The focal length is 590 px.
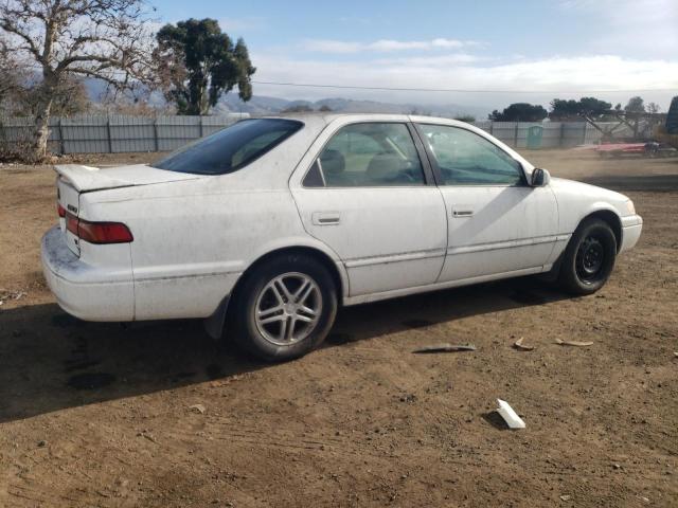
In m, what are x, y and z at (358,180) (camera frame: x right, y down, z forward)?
(0.14, -0.51, 4.11)

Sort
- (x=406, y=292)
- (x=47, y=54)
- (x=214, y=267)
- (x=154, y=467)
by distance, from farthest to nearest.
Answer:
(x=47, y=54) → (x=406, y=292) → (x=214, y=267) → (x=154, y=467)

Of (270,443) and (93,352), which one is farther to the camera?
(93,352)

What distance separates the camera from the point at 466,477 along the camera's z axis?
2732mm

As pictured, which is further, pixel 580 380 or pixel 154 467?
pixel 580 380

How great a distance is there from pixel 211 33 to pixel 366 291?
1634 inches

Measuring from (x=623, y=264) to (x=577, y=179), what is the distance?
11249mm

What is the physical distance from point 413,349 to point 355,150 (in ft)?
4.85

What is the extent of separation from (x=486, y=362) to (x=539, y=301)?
62.6 inches

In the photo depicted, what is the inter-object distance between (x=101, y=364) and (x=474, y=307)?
9.97 feet

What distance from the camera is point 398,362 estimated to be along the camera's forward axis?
4.03 metres

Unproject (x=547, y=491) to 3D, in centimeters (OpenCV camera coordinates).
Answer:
(93, 106, 264)

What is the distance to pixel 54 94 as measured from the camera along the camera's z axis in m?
21.6

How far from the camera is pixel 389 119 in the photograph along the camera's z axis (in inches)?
175

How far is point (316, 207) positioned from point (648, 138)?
130 ft

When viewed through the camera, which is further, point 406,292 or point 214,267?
point 406,292

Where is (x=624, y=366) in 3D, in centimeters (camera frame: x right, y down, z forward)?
(193, 76, 400)

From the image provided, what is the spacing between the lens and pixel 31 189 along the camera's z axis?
41.5 ft

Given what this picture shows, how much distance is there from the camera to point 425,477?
2.72 m

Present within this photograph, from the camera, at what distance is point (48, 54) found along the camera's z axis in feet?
68.2

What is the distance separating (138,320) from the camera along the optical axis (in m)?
3.42

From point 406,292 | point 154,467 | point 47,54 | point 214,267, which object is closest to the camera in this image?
point 154,467

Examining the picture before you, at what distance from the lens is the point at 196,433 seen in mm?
3105
